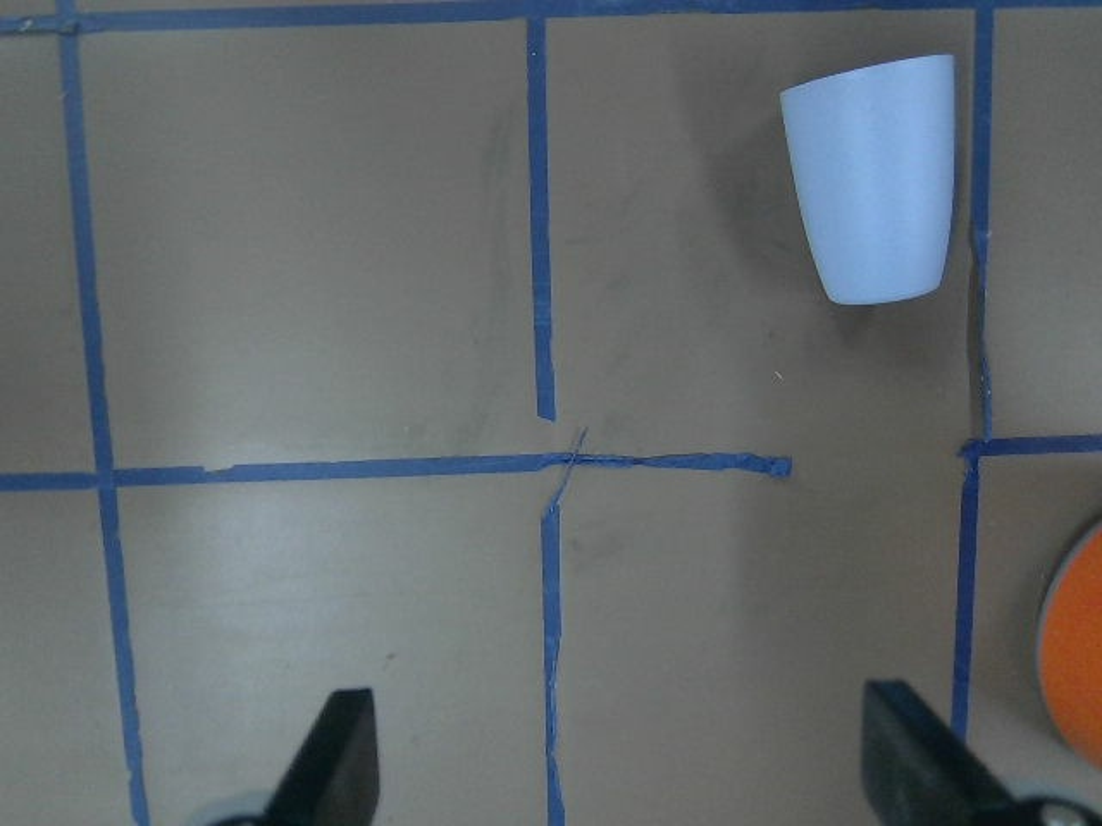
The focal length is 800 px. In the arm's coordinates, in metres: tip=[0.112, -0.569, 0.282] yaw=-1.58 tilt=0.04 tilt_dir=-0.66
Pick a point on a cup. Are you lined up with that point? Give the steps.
Cup: pixel (870, 129)
Spot straight below the gripper: (567, 483)
Error right in the image ~ 0.137 m
Error up in the image ~ 0.168 m
Image right, in the arm's axes = (cos(yaw), sin(yaw)) = (cos(-1.58), sin(-1.58)) = (-0.009, -1.000)
Image up, in the arm's axes = (-sin(yaw), cos(yaw)) = (1.000, -0.009)
Move = error right * image right + error up * image up = 0.137 * (-0.009, -1.000) + 0.168 * (1.000, -0.009) = (0.167, -0.139) m
Target = tip + move = (0.112, -0.569) + (0.167, -0.139) = (0.279, -0.708) m
Length of the move = sqrt(0.167**2 + (-0.139)**2) = 0.217 m
Lined up (within 0.02 m)? 0.217 >= 0.02, so no
